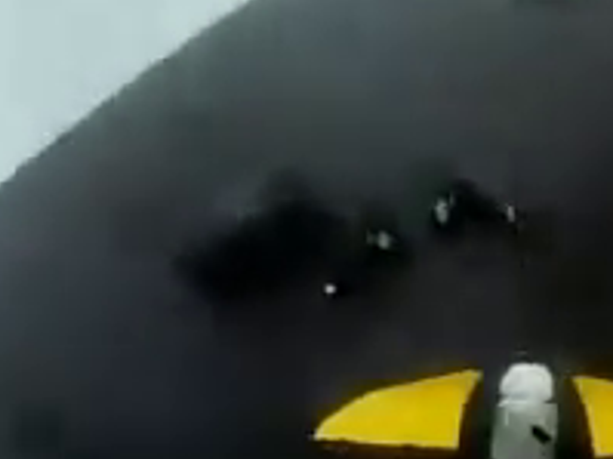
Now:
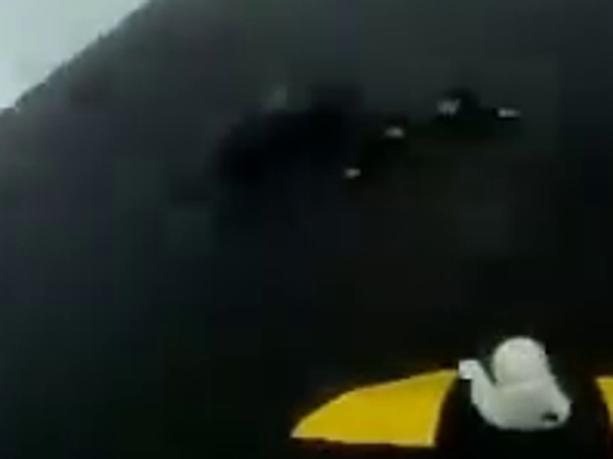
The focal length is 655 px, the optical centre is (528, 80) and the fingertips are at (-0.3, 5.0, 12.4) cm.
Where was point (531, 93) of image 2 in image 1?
[548, 174]
